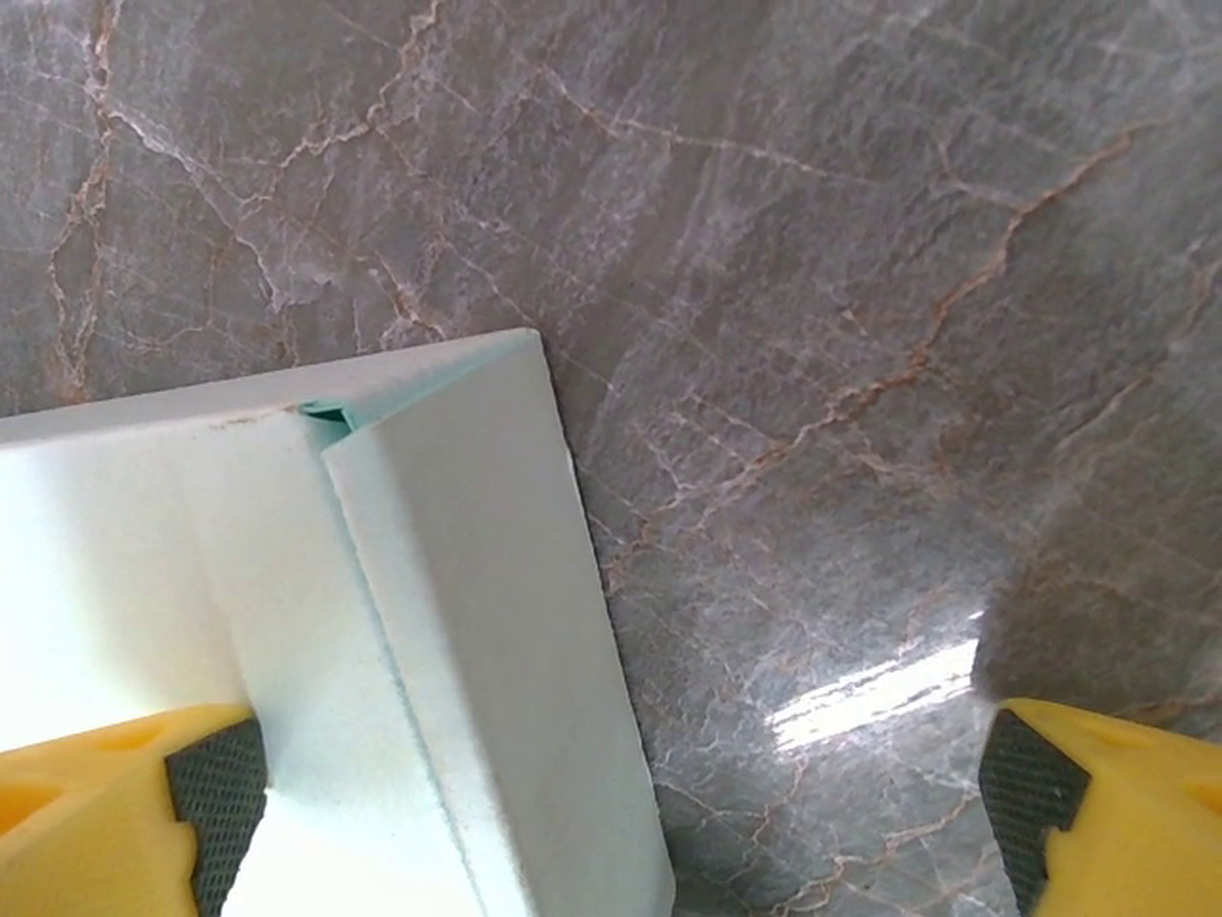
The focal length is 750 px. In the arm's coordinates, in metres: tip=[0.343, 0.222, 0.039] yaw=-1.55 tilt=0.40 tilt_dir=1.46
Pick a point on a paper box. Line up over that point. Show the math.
Paper box: pixel (459, 633)
Spot straight below the gripper: (680, 629)
Gap right in the picture: about -0.014 m
Gap up in the picture: about 0.020 m
Picture right, in the arm's axes = (cos(yaw), sin(yaw)) = (cos(-1.55), sin(-1.55)) = (0.021, -1.000)
Picture up, in the arm's axes = (-sin(yaw), cos(yaw)) = (1.000, 0.021)
Move = gap right * picture right + gap up * picture up = -0.014 * (0.021, -1.000) + 0.020 * (1.000, 0.021) = (0.020, 0.014) m
Goal = tip + move = (0.343, 0.222) + (0.020, 0.014) = (0.363, 0.236) m
Distance to move = sqrt(0.020^2 + 0.014^2) = 0.024 m
Lined up before moving (within 0.02 m)? 0.024 >= 0.02, so no
